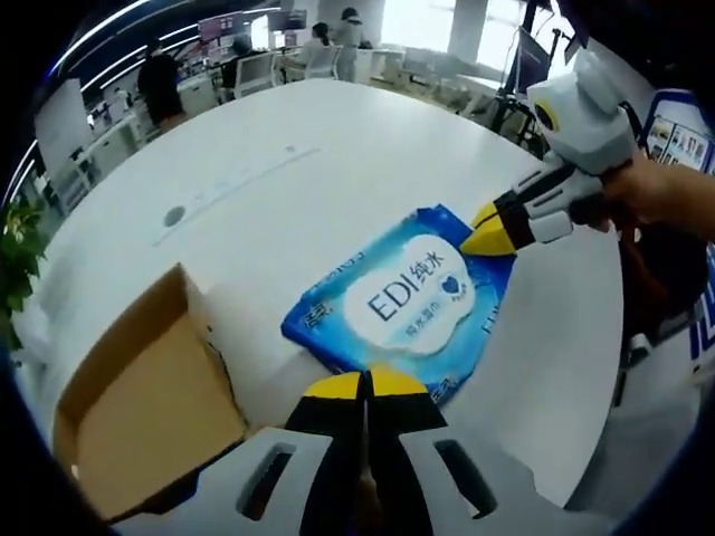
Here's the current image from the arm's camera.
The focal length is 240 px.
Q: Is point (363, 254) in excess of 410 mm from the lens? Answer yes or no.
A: No
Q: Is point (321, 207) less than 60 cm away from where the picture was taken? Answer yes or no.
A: Yes
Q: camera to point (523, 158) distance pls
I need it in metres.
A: 0.43 m
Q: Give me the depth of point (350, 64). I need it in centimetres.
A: 238 cm
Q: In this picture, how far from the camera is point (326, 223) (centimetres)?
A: 25 cm
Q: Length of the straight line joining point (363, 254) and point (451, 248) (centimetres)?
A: 8 cm
